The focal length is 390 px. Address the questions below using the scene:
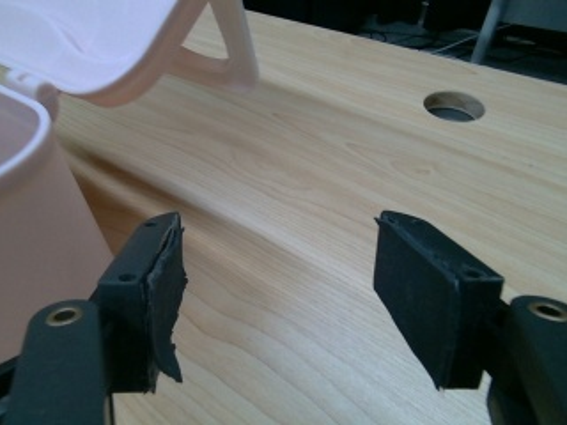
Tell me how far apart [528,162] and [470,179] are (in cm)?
5.0

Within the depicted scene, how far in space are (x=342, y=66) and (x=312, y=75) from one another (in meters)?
0.04

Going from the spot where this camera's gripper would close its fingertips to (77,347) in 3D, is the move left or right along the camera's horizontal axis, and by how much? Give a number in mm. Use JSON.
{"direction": "left", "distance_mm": 29}

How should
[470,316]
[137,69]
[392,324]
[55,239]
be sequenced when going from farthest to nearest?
[392,324], [137,69], [55,239], [470,316]

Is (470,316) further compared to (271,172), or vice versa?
(271,172)

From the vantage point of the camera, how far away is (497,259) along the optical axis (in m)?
0.24

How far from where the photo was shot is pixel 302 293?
222 millimetres

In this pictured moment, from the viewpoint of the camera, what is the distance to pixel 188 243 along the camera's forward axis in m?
0.25

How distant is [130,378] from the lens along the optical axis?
7.1cm

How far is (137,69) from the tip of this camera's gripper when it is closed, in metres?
0.12

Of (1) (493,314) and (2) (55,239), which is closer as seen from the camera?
(1) (493,314)

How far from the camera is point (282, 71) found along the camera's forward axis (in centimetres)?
40.1

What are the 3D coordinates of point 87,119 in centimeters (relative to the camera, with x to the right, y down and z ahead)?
(-18.5, -8.8, 34.8)

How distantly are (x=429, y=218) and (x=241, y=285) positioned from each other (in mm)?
131

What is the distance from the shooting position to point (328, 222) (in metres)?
0.26

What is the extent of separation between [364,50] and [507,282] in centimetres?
29.9

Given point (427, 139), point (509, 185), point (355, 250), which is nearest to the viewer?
point (355, 250)

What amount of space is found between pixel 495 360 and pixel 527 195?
241 millimetres

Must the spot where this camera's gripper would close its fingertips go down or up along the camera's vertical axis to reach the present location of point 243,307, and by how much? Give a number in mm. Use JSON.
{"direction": "down", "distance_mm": 47}

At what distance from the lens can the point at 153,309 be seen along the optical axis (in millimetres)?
70

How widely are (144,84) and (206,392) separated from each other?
0.15 m

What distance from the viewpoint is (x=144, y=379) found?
0.233 feet

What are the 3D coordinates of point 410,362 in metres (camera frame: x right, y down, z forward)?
(0.062, 0.074, 0.196)

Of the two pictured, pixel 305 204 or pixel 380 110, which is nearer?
pixel 305 204

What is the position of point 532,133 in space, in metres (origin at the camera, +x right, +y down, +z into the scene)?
(0.195, -0.062, 0.322)

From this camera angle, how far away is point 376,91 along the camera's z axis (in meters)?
0.37

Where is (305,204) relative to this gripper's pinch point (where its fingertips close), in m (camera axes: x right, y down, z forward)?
(0.017, -0.012, 0.158)
